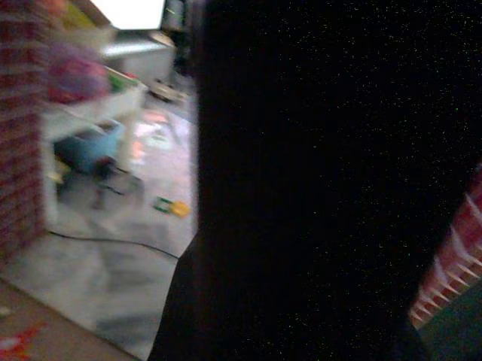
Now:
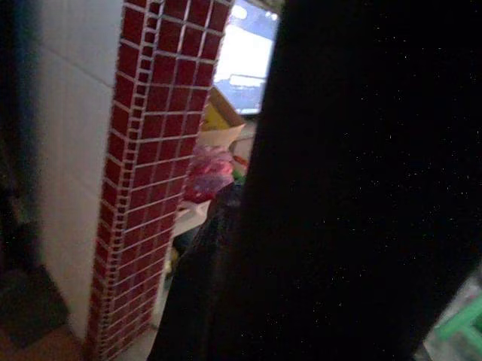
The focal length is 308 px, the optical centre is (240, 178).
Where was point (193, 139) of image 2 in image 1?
[31, 20]
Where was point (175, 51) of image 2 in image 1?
out of view
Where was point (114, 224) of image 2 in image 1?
out of view
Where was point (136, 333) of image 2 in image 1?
[32, 237]
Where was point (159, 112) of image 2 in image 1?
out of view
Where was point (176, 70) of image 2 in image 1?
out of view
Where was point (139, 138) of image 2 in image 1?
out of view
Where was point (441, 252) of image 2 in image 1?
out of view
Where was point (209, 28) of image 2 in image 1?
out of view
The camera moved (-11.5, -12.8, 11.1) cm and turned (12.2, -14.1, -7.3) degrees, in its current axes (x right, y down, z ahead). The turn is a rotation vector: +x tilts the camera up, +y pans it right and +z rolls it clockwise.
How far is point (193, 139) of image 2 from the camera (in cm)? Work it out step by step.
In image 1: (31, 20)
Lens distortion: small
Without the rotation = (31, 20) rotated by (-12.2, 14.1, 7.3) degrees = (152, 92)
Parallax in y = 92 - 139 = -47 px
Pixels from centre = 92 - 178 = -86 px
Depth = (focal length * move down - pixels from centre * move ahead) / parallax = (308 * (-12.8) - (-86) * 11.1) / (-47) = (-3942.4 - (-954.6)) / (-47) = -2987.8 / (-47) = 63.6 cm
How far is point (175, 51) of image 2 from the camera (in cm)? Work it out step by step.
In image 1: out of view, so can't triangulate
Estimated depth: about 47.6 cm
